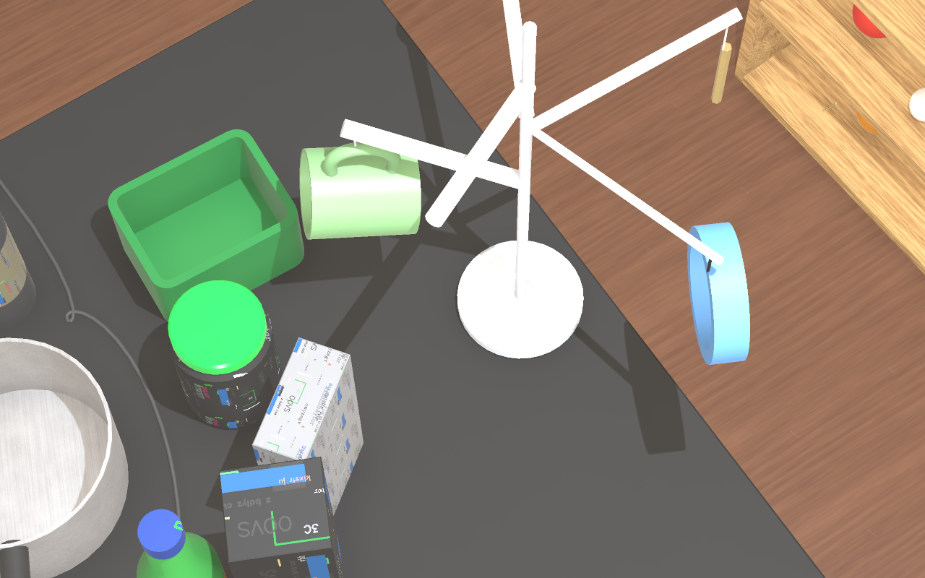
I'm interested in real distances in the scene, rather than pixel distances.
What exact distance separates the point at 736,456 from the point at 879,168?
1.511ft

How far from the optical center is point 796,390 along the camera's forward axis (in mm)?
2680

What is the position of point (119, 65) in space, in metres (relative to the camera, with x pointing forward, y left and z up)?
(2.898, 0.481, 0.313)

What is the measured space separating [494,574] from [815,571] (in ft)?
0.817

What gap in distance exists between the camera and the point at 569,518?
1626 millimetres

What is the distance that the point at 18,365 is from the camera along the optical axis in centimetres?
163.1

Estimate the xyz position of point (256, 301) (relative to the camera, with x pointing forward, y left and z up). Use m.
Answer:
(1.573, 0.156, -0.010)

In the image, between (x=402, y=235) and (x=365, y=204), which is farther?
(x=402, y=235)

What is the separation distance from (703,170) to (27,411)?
136.3cm

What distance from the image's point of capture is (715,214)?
2789 millimetres

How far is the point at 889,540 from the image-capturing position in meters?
2.593

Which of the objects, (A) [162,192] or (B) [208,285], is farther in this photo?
(A) [162,192]

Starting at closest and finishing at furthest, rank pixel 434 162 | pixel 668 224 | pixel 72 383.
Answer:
pixel 668 224
pixel 434 162
pixel 72 383

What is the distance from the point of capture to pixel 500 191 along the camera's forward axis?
5.740ft

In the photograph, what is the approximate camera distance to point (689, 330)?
8.914ft

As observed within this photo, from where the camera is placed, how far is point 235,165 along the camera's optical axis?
1.730 m

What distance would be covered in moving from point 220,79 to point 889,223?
48.96 inches
